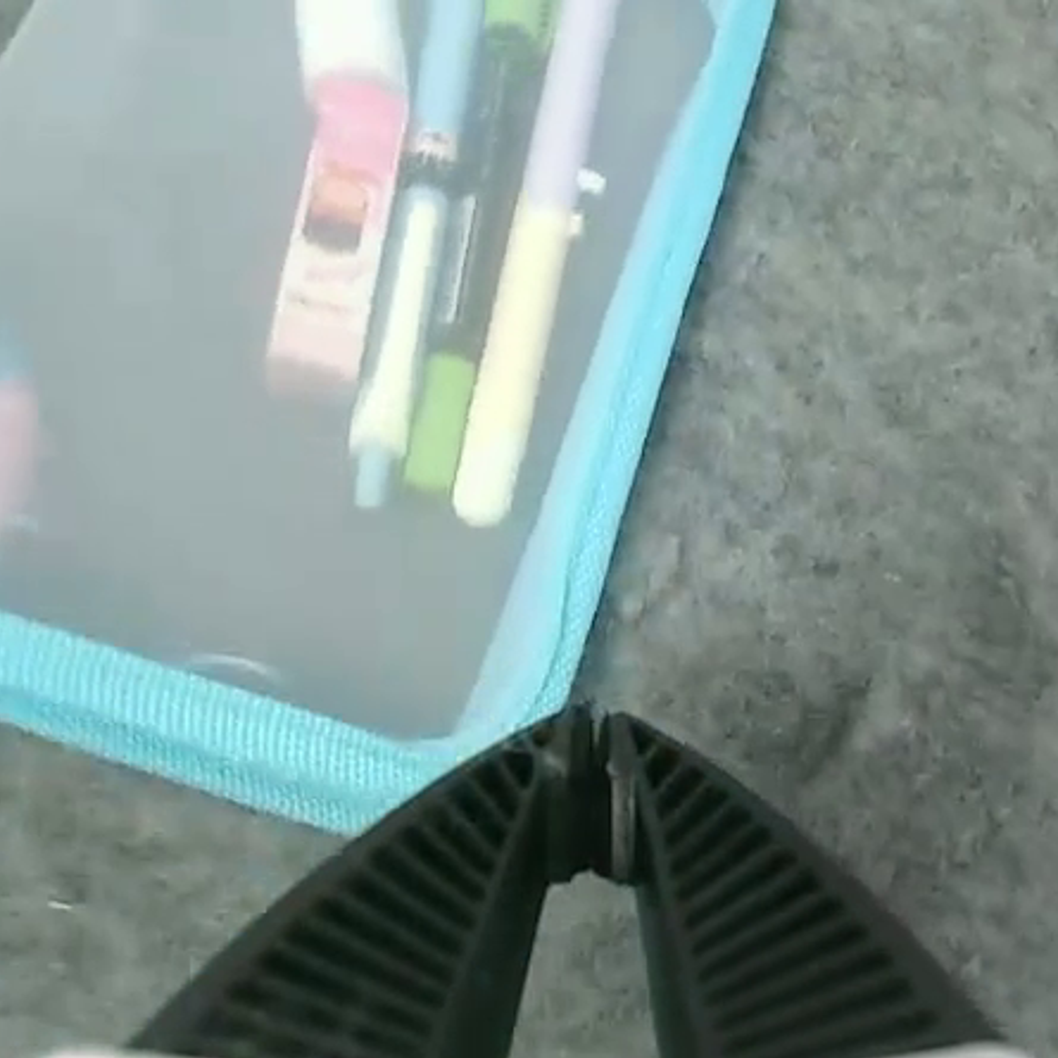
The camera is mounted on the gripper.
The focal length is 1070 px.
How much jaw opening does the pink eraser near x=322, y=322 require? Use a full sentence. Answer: The real-world width of the pink eraser near x=322, y=322 is close to 0.7 inches.
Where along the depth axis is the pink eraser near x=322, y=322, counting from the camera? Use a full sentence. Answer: The camera is separated from the pink eraser near x=322, y=322 by 8.4 inches.
